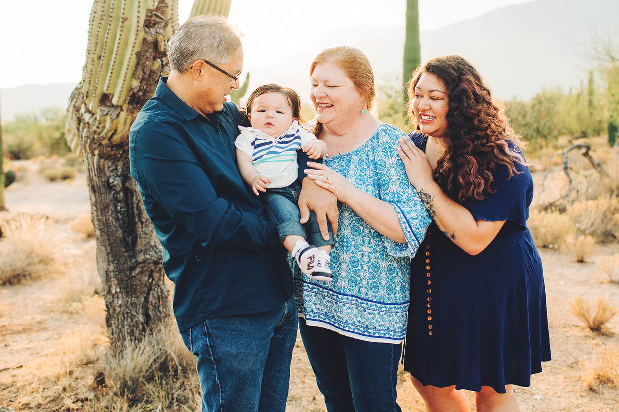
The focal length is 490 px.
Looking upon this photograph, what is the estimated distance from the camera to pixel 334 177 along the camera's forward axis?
2155 millimetres

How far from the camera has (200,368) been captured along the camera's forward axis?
205 centimetres

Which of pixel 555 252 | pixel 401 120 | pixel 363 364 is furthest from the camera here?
pixel 401 120

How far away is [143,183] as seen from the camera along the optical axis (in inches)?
75.8

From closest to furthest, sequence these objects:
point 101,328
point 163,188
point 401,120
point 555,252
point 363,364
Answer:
point 163,188 → point 363,364 → point 101,328 → point 555,252 → point 401,120

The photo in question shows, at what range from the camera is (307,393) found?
4.14m

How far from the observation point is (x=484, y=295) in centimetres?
224

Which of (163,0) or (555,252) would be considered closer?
(163,0)

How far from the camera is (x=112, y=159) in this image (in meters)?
3.63

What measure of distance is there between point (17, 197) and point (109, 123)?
584 inches

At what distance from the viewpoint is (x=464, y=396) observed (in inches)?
102

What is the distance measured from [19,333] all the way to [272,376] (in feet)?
14.3

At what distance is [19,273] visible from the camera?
24.7ft

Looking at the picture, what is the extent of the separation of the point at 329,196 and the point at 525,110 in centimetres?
1807

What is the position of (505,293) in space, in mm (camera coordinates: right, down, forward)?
(907, 408, 2244)

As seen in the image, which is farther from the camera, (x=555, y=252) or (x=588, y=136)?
(x=588, y=136)

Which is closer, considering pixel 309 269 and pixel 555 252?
pixel 309 269

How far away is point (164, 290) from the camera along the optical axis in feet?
13.1

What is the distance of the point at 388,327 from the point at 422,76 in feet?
3.92

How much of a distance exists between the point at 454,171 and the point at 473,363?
2.96 feet

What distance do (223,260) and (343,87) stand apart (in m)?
0.95

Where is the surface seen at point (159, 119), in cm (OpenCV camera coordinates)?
(-56, -33, 188)

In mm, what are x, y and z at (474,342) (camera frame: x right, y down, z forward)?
(769, 638, 2262)
